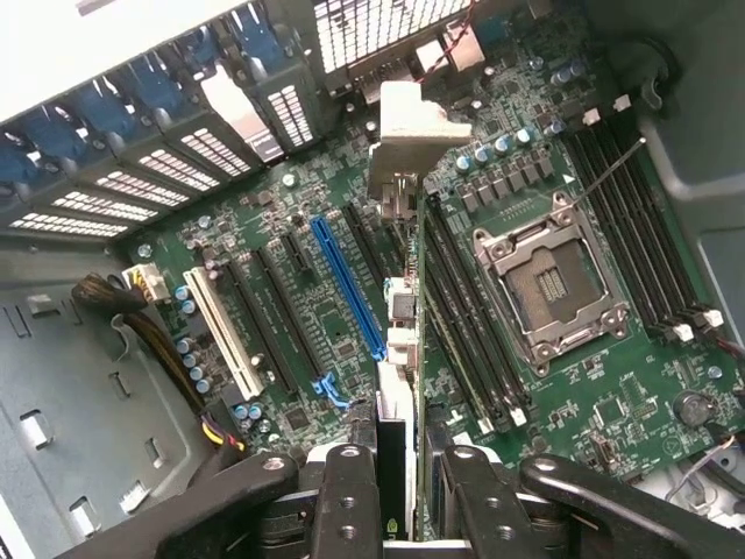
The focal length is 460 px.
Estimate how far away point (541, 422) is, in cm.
29.5
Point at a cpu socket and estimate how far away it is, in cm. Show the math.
Pixel: (557, 291)
Edges: (526, 225), (580, 344)
Apparent span = √((580 - 526)² + (344 - 225)²) = 131 px
True span ≈ 8.3 cm
Depth = focal length × true span / apparent span = 460 × 8.3 / 131 = 29.1 cm
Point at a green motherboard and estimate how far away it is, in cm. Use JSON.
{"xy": [598, 402], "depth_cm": 29.5}
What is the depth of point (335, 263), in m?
0.277
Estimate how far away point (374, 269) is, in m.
0.283
